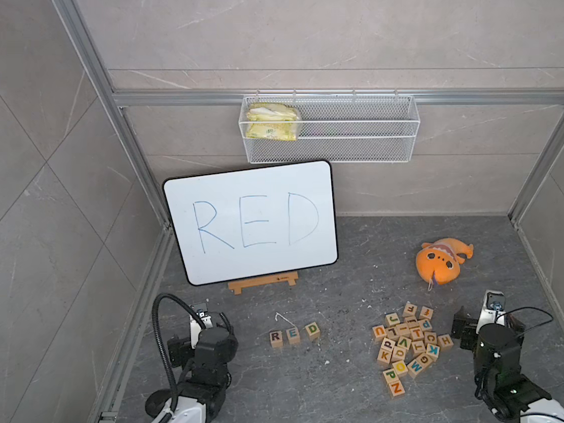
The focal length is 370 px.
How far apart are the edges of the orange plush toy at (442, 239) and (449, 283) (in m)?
0.132
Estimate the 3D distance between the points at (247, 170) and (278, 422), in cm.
59.3
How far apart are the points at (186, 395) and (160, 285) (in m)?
0.529
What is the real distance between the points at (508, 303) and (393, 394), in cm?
44.2
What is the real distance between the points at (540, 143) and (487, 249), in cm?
34.1
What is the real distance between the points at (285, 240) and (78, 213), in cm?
48.9
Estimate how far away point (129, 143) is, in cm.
102.2
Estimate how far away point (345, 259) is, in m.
1.125
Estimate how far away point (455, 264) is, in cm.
102.0
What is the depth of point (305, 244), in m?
0.999
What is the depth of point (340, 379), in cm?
88.8
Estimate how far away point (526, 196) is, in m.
1.192
